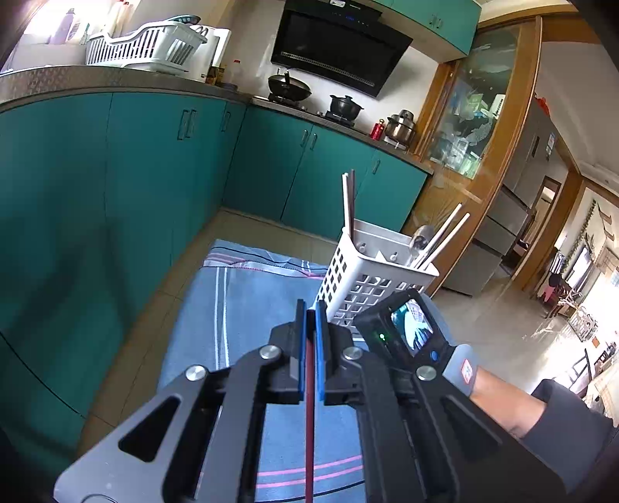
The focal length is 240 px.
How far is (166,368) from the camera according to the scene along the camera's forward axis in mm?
210

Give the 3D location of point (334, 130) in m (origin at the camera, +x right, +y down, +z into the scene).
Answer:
(0.144, -0.683, 1.287)

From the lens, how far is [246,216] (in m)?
1.564

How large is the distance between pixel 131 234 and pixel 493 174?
1465 mm

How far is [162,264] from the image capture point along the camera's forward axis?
0.789 metres

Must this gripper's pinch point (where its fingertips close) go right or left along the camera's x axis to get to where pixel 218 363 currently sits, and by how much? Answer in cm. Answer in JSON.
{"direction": "left", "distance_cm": 10.9}

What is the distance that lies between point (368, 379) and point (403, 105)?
6.915ft

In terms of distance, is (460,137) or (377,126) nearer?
(460,137)

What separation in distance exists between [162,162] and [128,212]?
190 millimetres

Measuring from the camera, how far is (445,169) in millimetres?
1298

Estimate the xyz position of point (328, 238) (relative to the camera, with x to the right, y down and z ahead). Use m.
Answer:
(0.130, -0.049, 1.673)

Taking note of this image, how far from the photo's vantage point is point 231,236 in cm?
131.3

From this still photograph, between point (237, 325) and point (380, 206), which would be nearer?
point (237, 325)

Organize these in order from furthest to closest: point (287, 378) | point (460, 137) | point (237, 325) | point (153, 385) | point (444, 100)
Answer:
point (444, 100) → point (460, 137) → point (153, 385) → point (237, 325) → point (287, 378)

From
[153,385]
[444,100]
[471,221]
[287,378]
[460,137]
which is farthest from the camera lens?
[444,100]

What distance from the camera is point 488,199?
0.888m

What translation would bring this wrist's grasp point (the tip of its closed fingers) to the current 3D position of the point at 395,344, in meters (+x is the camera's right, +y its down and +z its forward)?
(0.063, 0.038, 0.026)

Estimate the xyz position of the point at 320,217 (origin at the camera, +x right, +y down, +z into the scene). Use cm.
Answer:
(7.2, -19.1, 158.2)

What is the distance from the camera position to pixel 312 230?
1638 millimetres

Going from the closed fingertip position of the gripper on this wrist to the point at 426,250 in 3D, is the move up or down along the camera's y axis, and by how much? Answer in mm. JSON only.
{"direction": "up", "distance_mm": 28}

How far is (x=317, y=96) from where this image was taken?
1.583 m

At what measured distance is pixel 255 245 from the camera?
4.373 ft

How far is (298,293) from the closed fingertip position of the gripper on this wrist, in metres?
0.274

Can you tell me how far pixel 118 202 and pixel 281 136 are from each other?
3.547ft

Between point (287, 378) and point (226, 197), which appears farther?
point (226, 197)

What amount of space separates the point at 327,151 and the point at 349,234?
3.926 ft

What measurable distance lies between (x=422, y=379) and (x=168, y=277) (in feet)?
3.408
